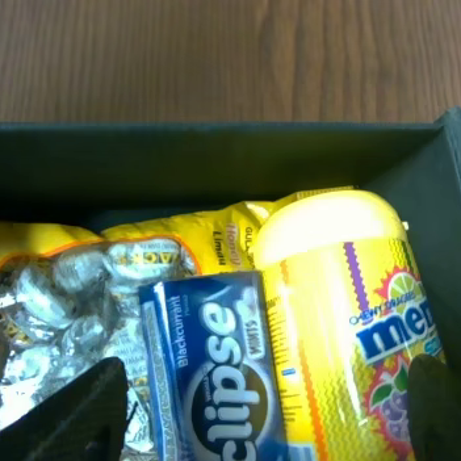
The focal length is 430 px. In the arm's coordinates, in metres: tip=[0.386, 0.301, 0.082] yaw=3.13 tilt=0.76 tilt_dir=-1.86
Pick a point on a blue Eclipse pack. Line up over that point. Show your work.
Blue Eclipse pack: at (219, 432)
Going straight down, the gripper lands at: (229, 383)
Gap right in the image ~ -0.002 m
Gap up in the image ~ -0.014 m
Image right, in the arm's axes = (cos(yaw), sin(yaw)) = (cos(3.13), sin(3.13)) = (-1.000, 0.012)
Image up, in the arm's axes = (-sin(yaw), cos(yaw)) = (-0.012, -1.000)
Move = gap right * image right + gap up * image up = -0.002 * (-1.000, 0.012) + (-0.014) * (-0.012, -1.000) = (0.002, 0.014) m
Goal = tip + move = (0.386, 0.301) + (0.002, 0.014) = (0.388, 0.315) m
Length of the move = sqrt(0.002**2 + 0.014**2) = 0.014 m
Already lined up (within 0.02 m)? 0.014 < 0.02, so yes
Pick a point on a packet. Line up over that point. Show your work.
Packet: at (30, 304)
Going straight down, the gripper lands at: (229, 383)
Gap right in the image ~ -0.064 m
Gap up in the image ~ 0.024 m
Image right, in the arm's axes = (cos(yaw), sin(yaw)) = (cos(3.13), sin(3.13)) = (-1.000, 0.012)
Image up, in the arm's axes = (-sin(yaw), cos(yaw)) = (-0.012, -1.000)
Move = gap right * image right + gap up * image up = -0.064 * (-1.000, 0.012) + 0.024 * (-0.012, -1.000) = (0.064, -0.025) m
Goal = tip + move = (0.386, 0.301) + (0.064, -0.025) = (0.450, 0.276) m
Length of the move = sqrt(0.064**2 + (-0.025)**2) = 0.069 m
Already lined up (within 0.02 m)? 0.069 >= 0.02, so no
